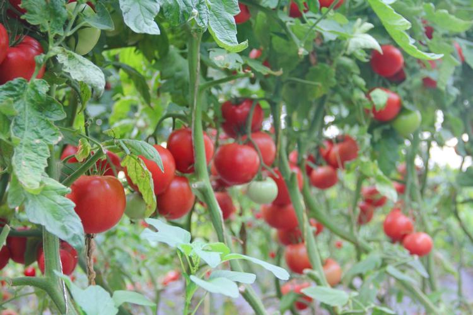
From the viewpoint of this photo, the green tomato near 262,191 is 1.33 m away.
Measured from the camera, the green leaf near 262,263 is 0.81 m away.
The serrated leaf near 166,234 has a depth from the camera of 0.81 m.
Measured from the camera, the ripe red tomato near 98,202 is 0.95 m away.
